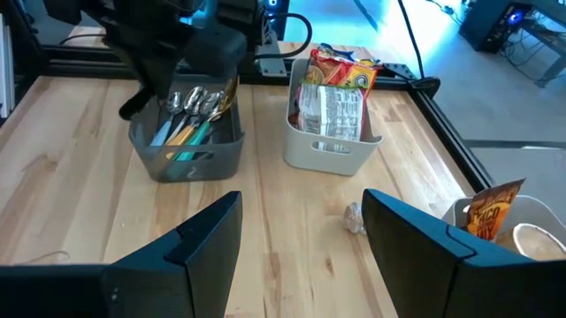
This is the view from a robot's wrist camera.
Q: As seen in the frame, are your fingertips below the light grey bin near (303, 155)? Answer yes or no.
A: Yes
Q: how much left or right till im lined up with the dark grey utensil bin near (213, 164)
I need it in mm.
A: Left by 100 mm
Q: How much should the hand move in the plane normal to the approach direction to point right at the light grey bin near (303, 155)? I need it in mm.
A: Right by 22 mm, then down by 91 mm
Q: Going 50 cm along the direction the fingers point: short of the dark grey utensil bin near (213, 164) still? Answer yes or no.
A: No
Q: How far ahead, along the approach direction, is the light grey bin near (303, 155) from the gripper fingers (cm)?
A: 29.9 cm
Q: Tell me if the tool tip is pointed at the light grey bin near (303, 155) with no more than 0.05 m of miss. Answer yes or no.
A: No
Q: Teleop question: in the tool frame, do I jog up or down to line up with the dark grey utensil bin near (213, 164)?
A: Down
